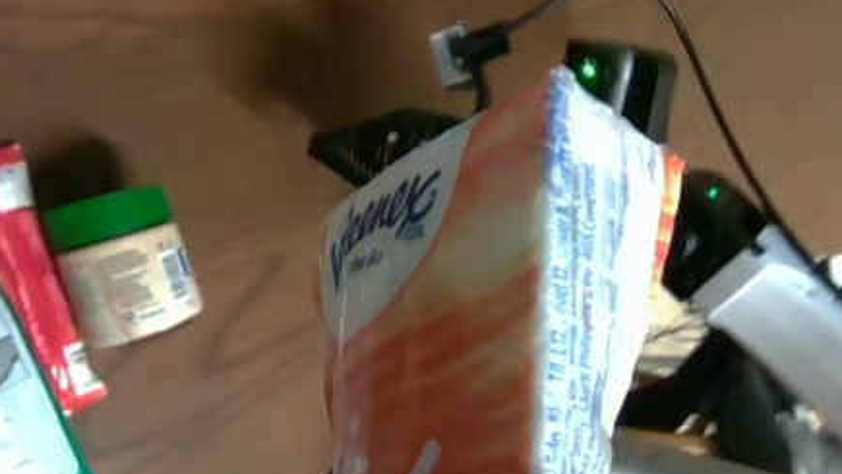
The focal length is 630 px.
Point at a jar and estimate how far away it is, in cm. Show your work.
Position in the image: (124, 266)
Edges: (101, 196), (147, 336)
Size in the image = sqrt((147 - 101)**2 + (336 - 196)**2) = 147 px
Actual size ~ 8.1 cm
Distance from the camera = focal length * actual size / size in the image = 630 * 8.1 / 147 = 34.7 cm
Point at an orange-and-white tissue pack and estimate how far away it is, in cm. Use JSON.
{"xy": [494, 248], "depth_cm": 6.2}
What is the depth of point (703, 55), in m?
0.861
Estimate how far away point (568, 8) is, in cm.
92.9
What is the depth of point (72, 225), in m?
0.340
